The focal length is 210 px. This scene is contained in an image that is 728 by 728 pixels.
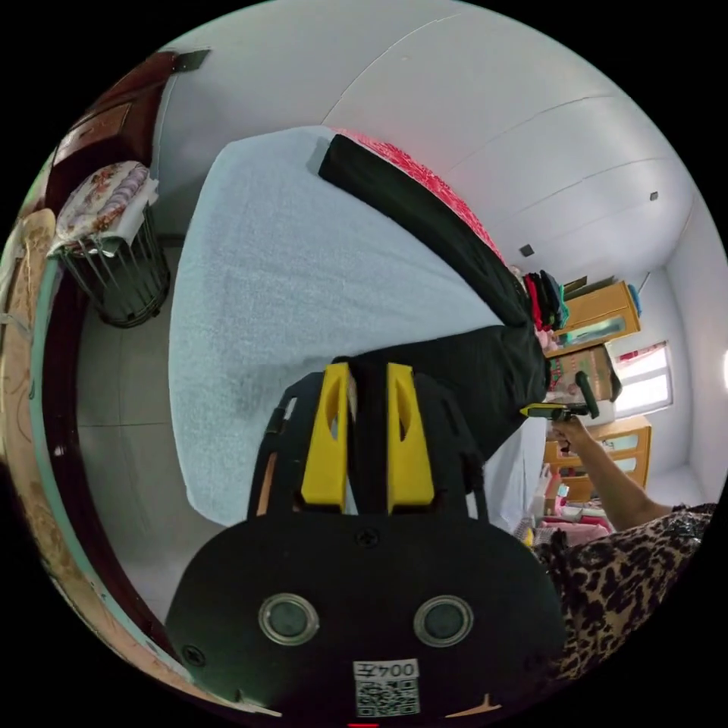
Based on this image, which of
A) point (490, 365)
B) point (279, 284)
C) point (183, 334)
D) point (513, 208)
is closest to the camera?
point (183, 334)

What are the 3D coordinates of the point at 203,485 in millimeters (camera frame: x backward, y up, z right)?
(-129, -94, -132)

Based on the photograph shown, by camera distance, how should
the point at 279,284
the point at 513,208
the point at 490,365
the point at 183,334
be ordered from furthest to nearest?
the point at 513,208, the point at 490,365, the point at 279,284, the point at 183,334

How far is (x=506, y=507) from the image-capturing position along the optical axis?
386 mm

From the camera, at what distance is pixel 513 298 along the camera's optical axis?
701 mm

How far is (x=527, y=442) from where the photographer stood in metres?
0.53

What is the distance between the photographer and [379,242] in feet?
1.01

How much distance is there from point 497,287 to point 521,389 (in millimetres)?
330

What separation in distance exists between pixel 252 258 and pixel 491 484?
1.779 ft

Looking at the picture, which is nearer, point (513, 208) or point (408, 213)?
point (408, 213)

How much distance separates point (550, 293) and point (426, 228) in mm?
1645

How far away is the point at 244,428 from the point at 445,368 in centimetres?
27.9

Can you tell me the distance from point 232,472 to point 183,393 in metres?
0.07

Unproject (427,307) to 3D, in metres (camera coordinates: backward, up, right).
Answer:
(-0.337, 0.104, 0.102)

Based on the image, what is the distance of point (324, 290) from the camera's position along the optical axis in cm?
22.6

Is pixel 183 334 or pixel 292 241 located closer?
pixel 183 334

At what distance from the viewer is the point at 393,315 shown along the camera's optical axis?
281 mm

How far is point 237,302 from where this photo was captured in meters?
0.17

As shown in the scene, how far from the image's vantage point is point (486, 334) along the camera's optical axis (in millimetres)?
441

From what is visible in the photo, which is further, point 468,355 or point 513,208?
point 513,208

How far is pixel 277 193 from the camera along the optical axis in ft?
0.70

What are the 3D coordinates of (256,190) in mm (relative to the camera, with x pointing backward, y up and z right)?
(-196, 233, -141)

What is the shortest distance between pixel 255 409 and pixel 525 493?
2.394 feet
